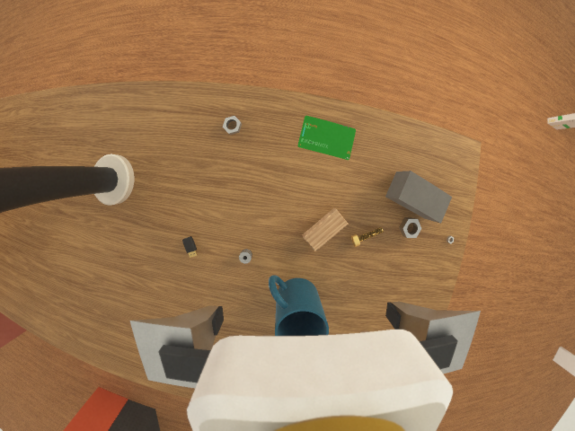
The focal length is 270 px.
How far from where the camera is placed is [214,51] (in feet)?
3.193

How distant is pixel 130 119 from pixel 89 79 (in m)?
1.057

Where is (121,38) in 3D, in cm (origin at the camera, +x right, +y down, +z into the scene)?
(-82.9, -88.8, 94.0)

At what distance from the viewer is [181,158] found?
16.05 inches

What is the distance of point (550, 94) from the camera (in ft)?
3.295

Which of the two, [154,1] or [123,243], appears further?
[154,1]

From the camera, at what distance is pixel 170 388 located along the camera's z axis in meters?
0.466

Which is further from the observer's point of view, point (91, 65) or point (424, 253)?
point (91, 65)

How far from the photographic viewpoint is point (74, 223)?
41.6cm

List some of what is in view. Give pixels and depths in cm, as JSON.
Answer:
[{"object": "plug", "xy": [190, 246], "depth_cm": 41.6}, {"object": "mug", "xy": [297, 301], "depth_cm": 34.7}, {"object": "nut", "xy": [228, 121], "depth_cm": 39.4}, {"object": "gear", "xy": [245, 258], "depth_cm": 42.0}, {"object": "bolt", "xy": [365, 236], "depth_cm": 41.6}, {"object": "card", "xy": [326, 137], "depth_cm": 40.8}]

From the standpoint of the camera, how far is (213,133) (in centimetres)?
40.4

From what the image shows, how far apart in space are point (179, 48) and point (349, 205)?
108.3cm

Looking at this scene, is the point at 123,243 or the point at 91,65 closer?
the point at 123,243

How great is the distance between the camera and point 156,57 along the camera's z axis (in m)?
0.966

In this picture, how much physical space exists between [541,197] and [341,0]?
5.165 feet

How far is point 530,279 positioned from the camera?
115.2 cm

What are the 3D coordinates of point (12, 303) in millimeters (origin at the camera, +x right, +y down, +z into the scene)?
(-794, 255, 439)

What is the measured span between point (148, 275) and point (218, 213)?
0.181 meters
